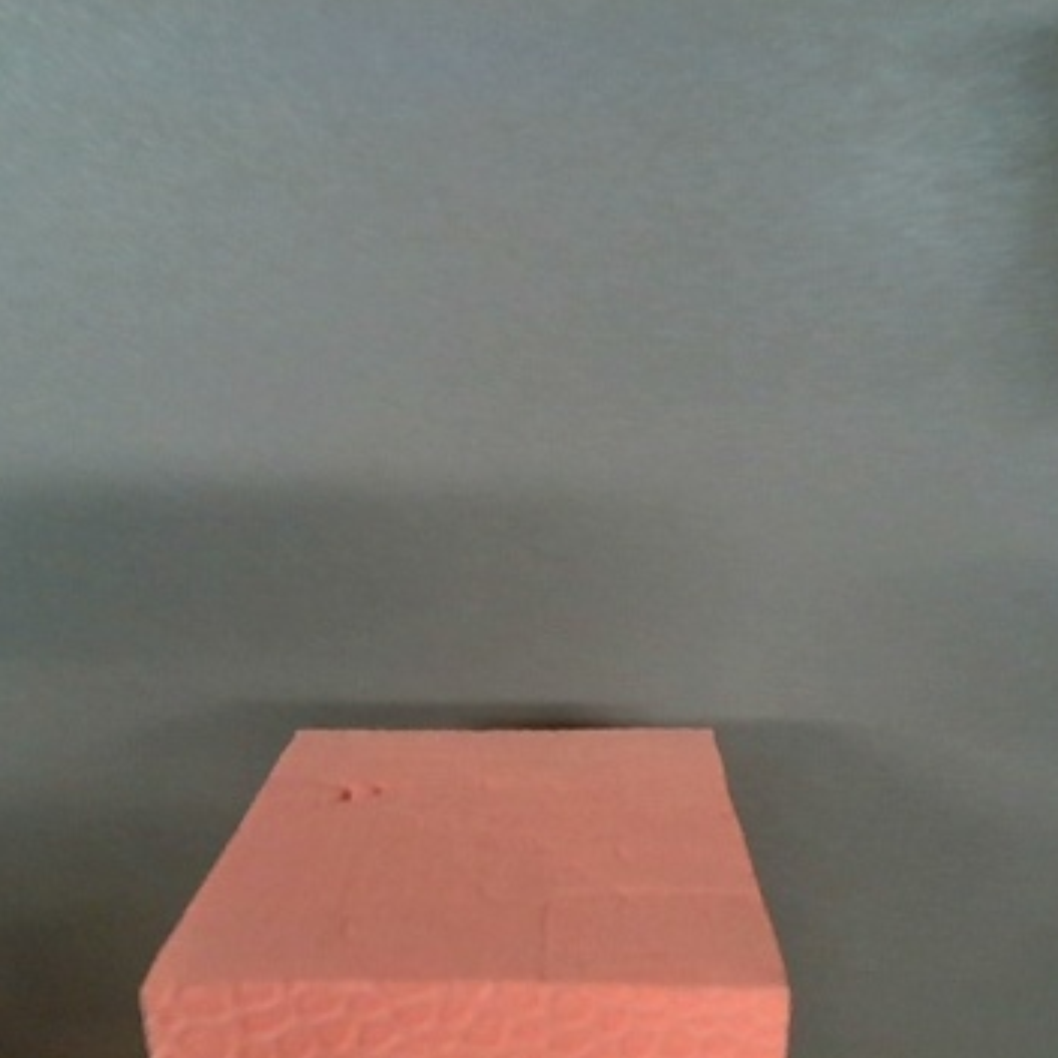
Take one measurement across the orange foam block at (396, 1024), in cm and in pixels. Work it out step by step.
Real span ≈ 5.8 cm
Endpoints: (145, 1024), (785, 1024)
Span in the image = 785 - 145 = 640 px
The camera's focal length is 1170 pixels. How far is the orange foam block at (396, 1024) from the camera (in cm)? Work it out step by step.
Distance from the camera = focal length × real span / span in the image = 1170 × 5.8 / 640 = 10.6 cm
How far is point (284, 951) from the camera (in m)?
0.109
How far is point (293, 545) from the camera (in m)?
0.194
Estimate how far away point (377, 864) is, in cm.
12.7
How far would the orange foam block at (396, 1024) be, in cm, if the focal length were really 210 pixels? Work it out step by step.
Distance from the camera = focal length × real span / span in the image = 210 × 5.8 / 640 = 1.9 cm
